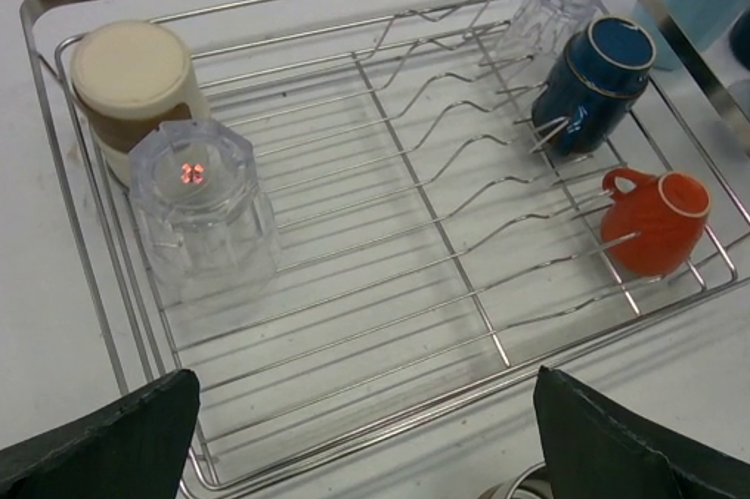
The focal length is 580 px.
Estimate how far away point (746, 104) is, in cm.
46.1
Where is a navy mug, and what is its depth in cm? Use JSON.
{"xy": [591, 81], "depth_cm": 38.9}
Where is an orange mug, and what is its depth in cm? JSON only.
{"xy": [657, 222], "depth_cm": 37.7}
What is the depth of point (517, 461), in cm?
37.4
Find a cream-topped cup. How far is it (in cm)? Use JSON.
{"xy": [133, 74], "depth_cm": 31.0}
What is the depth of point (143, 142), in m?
0.29
